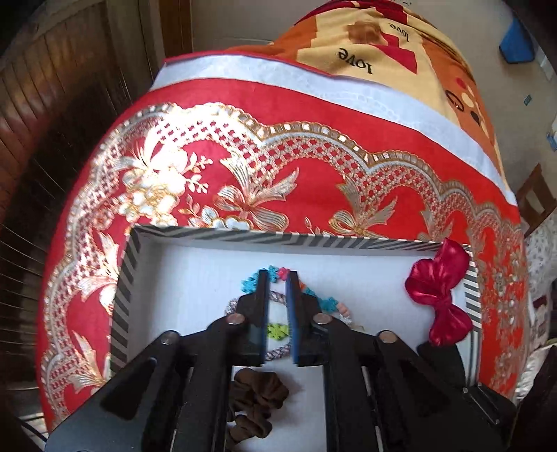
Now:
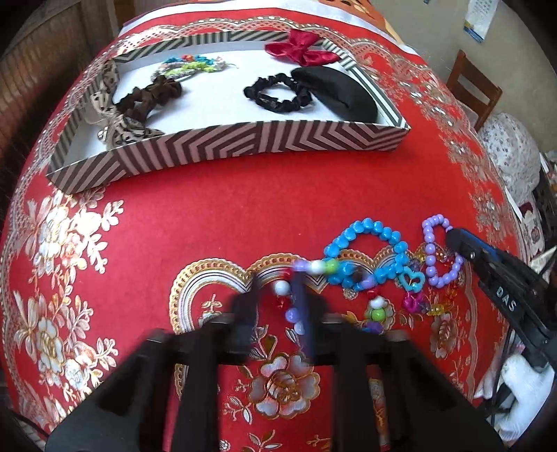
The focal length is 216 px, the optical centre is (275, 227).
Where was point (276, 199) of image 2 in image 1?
out of view
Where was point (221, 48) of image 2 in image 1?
[346, 255]
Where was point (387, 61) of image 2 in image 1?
[495, 238]
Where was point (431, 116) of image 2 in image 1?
[501, 328]
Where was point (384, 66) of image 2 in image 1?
[491, 250]
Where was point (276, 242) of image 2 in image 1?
out of view
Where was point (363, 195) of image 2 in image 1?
out of view
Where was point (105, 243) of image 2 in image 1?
out of view
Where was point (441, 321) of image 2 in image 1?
out of view
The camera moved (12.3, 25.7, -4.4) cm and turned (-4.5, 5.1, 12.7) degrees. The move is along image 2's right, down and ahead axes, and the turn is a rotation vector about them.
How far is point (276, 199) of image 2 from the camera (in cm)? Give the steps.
Match in image 1: out of view, so can't triangulate
Estimated depth ≈ 15.1 cm
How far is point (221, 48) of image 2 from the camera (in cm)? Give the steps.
Match in image 1: (346, 255)
Lens distortion: too large to triangulate
Estimated depth ≈ 22.1 cm
